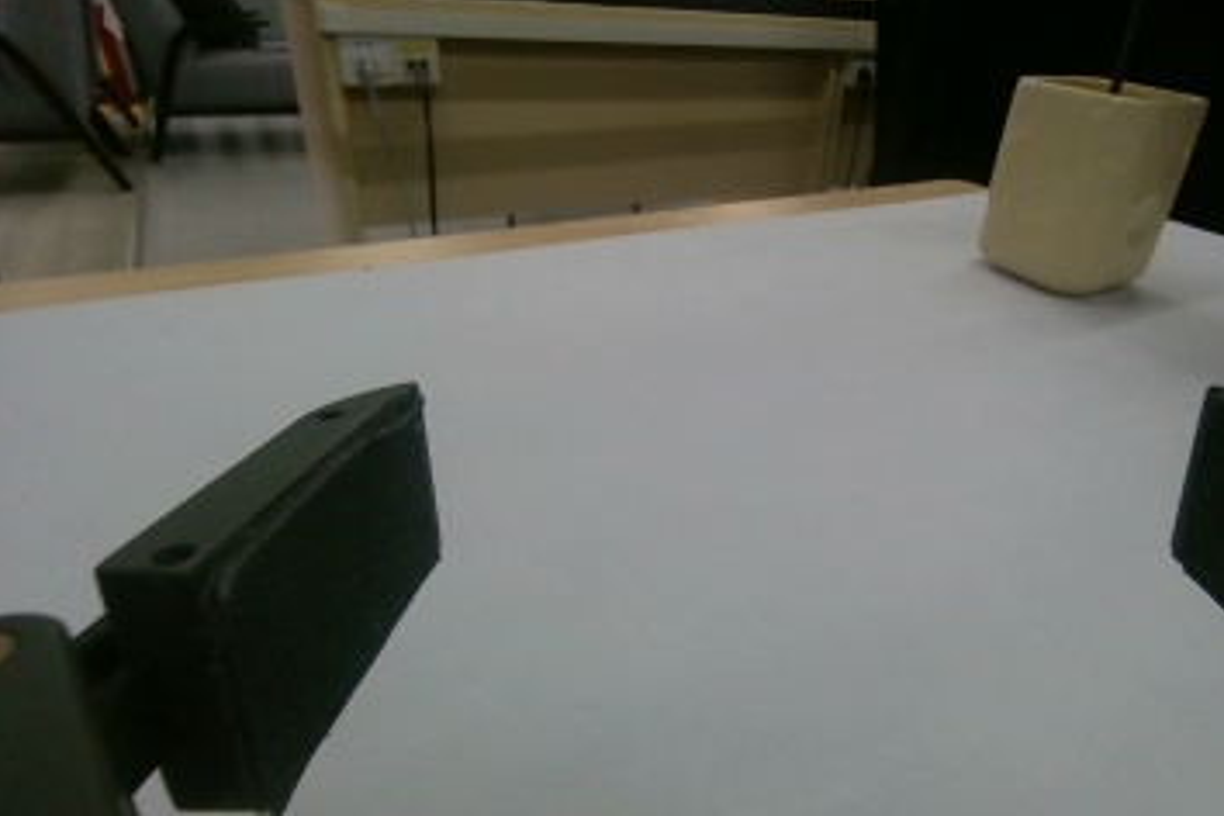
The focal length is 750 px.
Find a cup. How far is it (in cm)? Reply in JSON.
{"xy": [1094, 150], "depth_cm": 39.7}
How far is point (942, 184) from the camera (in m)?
0.735
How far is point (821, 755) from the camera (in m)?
0.171
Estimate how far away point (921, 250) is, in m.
0.492
